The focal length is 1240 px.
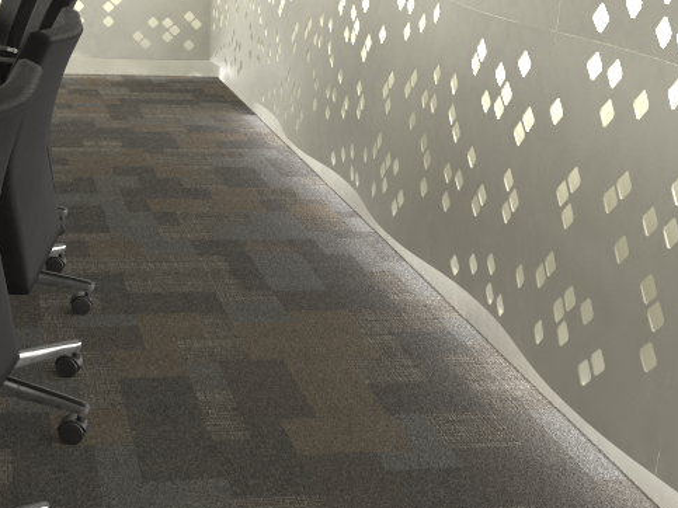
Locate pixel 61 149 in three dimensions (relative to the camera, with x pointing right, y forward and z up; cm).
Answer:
(-105, 470, 40)

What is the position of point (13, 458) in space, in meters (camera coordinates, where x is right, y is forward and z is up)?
(-0.58, 2.20, -0.37)

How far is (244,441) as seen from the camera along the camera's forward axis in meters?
2.33

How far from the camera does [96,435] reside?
2310 mm

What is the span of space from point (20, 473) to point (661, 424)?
1.09 meters

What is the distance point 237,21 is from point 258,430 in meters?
3.58

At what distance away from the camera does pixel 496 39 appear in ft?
8.81

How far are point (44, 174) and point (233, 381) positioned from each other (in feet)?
2.08

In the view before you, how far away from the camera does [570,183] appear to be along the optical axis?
254cm

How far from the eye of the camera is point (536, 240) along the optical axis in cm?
253

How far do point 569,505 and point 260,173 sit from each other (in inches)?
100

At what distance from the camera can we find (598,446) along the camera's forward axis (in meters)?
2.42

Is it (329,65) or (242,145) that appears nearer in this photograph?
(329,65)

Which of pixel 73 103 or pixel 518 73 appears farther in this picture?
pixel 73 103

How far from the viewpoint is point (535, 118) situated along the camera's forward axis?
2532 millimetres

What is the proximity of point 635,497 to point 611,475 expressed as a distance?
0.30 feet

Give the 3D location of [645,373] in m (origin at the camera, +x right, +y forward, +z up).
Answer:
(0.51, 2.10, -0.20)

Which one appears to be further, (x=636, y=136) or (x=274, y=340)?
(x=274, y=340)

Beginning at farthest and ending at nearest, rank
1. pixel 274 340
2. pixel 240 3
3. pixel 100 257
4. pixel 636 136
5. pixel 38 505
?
1. pixel 240 3
2. pixel 100 257
3. pixel 274 340
4. pixel 636 136
5. pixel 38 505

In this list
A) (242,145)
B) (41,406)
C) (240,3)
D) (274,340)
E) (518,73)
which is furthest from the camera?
(240,3)

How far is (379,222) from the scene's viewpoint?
3503mm

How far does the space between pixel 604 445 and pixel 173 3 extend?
14.7ft

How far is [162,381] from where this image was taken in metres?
2.59
